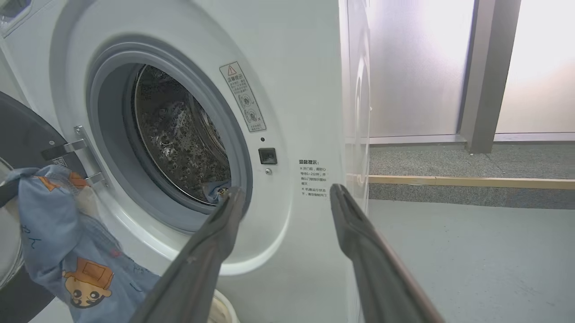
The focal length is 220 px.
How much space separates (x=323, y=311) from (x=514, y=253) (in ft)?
2.257

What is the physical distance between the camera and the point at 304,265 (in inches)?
12.86

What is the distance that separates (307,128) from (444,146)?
3.815 feet

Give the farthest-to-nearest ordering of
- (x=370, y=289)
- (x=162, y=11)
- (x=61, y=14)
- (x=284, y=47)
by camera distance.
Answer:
(x=61, y=14) > (x=162, y=11) > (x=284, y=47) > (x=370, y=289)

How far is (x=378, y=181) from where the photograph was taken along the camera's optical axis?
93.9cm

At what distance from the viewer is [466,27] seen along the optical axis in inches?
36.76

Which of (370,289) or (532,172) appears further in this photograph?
(532,172)

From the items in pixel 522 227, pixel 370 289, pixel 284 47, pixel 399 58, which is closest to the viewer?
pixel 370 289

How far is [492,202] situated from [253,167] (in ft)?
3.294

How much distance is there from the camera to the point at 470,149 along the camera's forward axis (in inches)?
39.21

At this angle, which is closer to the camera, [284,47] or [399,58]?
[284,47]

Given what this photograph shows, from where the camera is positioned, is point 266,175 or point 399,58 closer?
point 266,175

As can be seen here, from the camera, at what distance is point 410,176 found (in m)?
0.906

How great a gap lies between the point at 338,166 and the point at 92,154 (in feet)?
1.625

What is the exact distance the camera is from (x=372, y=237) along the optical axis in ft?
0.244

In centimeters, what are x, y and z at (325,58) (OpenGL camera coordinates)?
(3.7, 9.3, -19.9)

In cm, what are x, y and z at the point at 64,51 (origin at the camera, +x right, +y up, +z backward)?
(-36.2, 17.9, -34.5)

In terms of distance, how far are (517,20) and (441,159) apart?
59.6cm

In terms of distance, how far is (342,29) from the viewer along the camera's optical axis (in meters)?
0.192

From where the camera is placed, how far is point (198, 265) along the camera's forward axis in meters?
0.070

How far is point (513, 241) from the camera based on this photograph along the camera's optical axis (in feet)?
2.205

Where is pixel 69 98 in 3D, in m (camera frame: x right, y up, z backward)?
(-0.403, 0.115, -0.399)

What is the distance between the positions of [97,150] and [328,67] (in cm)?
48.1
